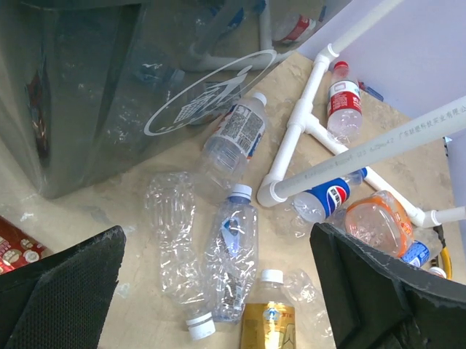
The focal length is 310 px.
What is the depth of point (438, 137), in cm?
27.1
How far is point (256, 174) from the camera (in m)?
0.509
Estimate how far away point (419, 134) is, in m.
0.278
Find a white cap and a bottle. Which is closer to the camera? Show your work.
White cap: pixel (270, 274), depth: about 41.8 cm
Bottle: pixel (268, 319), depth: about 37.8 cm
Depths: 37.8 < 41.8
Closer: bottle
